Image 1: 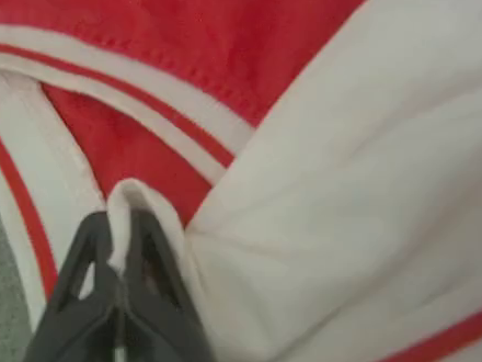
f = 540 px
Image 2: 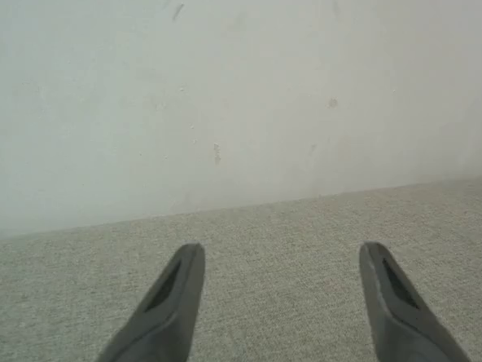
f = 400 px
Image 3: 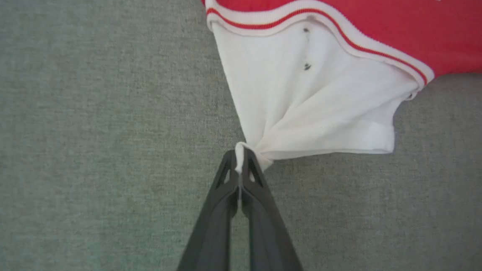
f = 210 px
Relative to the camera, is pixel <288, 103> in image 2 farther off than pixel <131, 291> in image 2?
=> yes
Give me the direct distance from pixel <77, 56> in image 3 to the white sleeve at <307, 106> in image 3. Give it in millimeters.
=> 137
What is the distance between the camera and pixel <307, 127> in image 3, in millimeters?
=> 119
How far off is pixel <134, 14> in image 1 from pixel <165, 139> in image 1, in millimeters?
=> 42
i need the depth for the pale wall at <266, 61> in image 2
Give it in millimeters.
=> 375
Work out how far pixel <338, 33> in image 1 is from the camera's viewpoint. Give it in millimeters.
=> 120
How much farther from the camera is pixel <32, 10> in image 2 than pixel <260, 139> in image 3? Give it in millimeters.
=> 202
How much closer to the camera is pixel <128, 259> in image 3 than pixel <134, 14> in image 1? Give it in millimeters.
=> 28
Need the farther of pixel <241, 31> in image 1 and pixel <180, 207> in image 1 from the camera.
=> pixel <241, 31> in image 1
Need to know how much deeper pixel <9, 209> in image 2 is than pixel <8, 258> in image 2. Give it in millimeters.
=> 132
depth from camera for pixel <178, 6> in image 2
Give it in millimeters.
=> 338
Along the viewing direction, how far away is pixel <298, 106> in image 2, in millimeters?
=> 403
